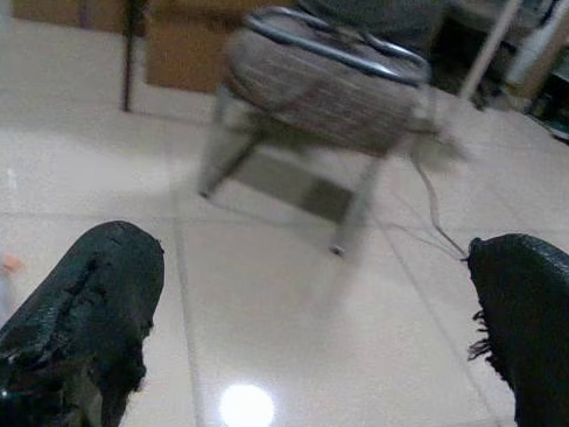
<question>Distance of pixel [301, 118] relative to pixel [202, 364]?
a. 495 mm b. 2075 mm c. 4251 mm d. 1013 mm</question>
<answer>a.</answer>
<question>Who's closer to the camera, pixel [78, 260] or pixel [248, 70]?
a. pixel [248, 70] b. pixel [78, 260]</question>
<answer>b.</answer>
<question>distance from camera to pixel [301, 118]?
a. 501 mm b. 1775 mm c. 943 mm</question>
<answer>c.</answer>
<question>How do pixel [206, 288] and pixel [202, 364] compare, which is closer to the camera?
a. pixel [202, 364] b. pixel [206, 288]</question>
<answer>a.</answer>
